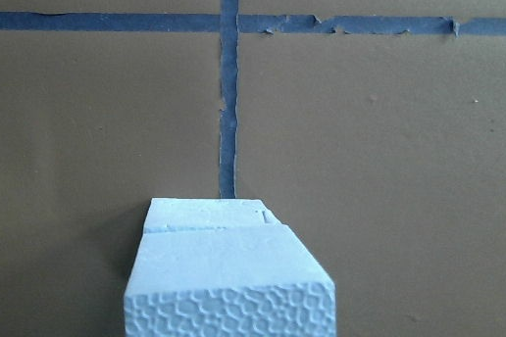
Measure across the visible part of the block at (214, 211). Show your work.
Real span ≈ 5.9 cm
Edges: (147, 215), (269, 209)
Span in the image = √((269 - 147)² + (215 - 209)²) = 122 px
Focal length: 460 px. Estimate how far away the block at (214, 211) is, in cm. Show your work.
Distance = focal length · real span / span in the image = 460 · 5.9 / 122 = 22.2 cm
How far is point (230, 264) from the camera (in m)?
0.15
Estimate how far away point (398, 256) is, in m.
0.26
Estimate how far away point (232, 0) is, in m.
0.25
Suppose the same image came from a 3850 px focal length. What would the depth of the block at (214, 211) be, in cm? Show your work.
Distance = focal length · real span / span in the image = 3850 · 5.9 / 122 = 186.2 cm
